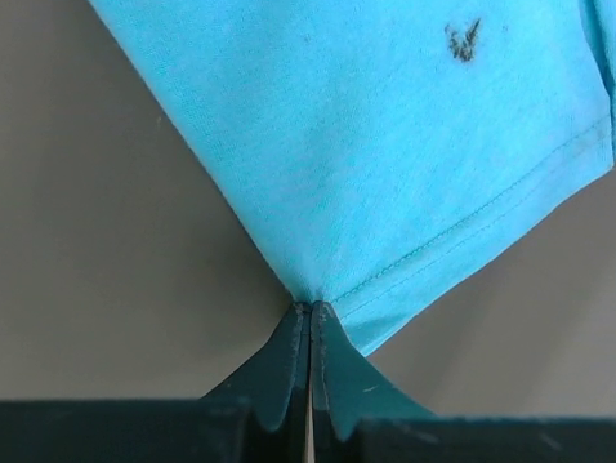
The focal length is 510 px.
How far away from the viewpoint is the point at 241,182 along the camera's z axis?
126 mm

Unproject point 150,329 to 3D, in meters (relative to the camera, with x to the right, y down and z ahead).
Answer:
(-0.042, 0.026, 0.131)

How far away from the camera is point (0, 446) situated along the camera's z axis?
3.2 centimetres

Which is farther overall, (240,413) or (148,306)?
(148,306)

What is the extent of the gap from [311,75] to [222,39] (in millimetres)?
23

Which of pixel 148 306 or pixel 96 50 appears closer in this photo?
pixel 96 50

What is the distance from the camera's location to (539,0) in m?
0.143

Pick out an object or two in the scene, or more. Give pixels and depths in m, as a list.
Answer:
- turquoise t-shirt [339, 108]: 0.129 m

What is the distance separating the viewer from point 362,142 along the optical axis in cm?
13.5

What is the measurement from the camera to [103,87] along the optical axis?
10.8 cm

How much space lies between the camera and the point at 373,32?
12.7cm

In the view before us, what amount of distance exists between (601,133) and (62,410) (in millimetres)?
183

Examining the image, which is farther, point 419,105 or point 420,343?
point 420,343

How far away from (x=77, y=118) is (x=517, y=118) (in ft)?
0.400

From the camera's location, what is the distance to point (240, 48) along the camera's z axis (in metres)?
0.115

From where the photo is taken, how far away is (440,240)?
0.512 ft

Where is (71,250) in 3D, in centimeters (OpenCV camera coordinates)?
(-5.5, 0.5, 11.6)

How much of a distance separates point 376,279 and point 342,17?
7.3cm
